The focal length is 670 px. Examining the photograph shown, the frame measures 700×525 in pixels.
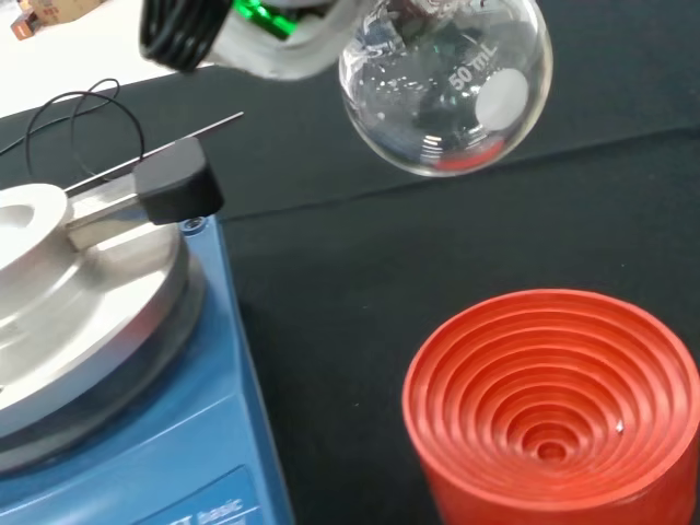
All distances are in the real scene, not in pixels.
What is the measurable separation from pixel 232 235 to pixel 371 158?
114 mm

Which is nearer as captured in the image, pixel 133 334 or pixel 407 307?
pixel 133 334

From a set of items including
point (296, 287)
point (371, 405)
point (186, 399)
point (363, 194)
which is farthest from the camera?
point (363, 194)

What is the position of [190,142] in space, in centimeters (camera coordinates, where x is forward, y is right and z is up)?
(27.5, -6.7, 5.0)

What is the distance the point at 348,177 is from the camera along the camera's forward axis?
0.465 meters

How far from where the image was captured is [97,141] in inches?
25.67

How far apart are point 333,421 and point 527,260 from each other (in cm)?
13.2

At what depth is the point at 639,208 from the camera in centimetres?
35.5

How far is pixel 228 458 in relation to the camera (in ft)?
0.727

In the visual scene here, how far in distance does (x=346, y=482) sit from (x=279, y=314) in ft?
0.392

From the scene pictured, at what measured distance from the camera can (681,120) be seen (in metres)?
0.407

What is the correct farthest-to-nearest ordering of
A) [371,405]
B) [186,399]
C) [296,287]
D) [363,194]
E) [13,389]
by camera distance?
[363,194]
[296,287]
[371,405]
[186,399]
[13,389]

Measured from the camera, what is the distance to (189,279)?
281 mm

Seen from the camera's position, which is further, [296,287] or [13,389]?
[296,287]

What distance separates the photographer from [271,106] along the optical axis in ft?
1.975

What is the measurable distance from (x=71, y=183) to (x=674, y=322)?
0.495 metres

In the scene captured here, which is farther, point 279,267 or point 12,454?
point 279,267

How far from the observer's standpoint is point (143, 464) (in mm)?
225

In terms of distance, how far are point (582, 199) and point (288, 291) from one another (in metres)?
0.173

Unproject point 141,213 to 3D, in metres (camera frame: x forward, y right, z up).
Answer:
(0.263, -0.083, 0.020)

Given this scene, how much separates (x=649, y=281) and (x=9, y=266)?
0.268 meters

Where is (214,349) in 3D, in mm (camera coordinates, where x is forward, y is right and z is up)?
(267, -55, -34)

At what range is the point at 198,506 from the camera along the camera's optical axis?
21.2 cm
